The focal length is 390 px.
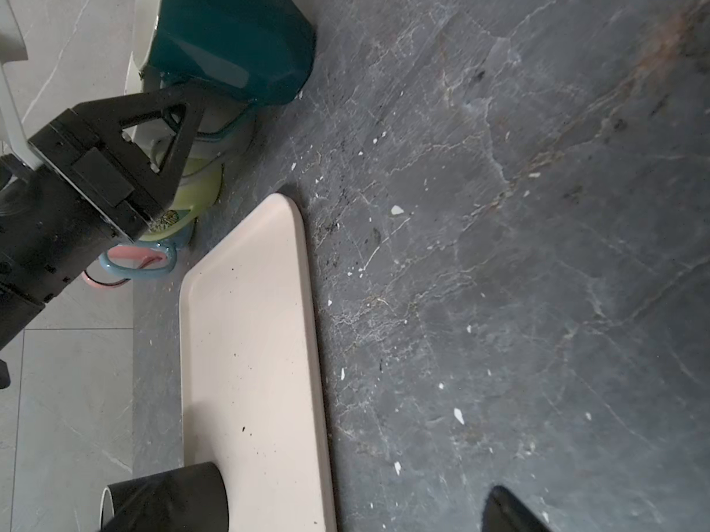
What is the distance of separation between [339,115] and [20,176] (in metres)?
0.190

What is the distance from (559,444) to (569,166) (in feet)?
0.325

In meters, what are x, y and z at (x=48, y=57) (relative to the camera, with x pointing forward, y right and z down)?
(0.530, -0.435, -0.276)

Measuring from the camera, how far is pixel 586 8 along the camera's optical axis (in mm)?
159

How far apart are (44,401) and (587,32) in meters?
0.912

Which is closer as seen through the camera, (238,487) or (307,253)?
(307,253)

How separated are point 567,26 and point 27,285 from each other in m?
0.279

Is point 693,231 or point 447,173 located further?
point 447,173

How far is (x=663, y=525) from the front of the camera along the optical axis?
5.05 inches

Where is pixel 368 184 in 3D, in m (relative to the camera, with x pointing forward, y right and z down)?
(0.244, 0.007, -0.046)

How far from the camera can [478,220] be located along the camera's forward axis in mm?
186

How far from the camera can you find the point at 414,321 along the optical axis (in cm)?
20.9

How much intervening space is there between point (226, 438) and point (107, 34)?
51.9 centimetres

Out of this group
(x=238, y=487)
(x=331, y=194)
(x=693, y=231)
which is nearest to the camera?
(x=693, y=231)

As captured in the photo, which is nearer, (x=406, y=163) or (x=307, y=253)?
(x=406, y=163)

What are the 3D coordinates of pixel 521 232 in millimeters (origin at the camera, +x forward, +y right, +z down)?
(170, 69, -13)

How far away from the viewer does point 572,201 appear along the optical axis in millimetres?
156

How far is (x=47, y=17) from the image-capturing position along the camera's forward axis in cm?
47.8

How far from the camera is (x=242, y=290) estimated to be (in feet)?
1.193

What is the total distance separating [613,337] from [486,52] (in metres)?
0.128

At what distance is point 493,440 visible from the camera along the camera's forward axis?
0.171m

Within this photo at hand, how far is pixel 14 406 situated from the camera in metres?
0.655

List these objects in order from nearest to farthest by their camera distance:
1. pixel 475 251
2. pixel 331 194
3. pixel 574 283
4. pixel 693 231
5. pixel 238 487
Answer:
1. pixel 693 231
2. pixel 574 283
3. pixel 475 251
4. pixel 331 194
5. pixel 238 487
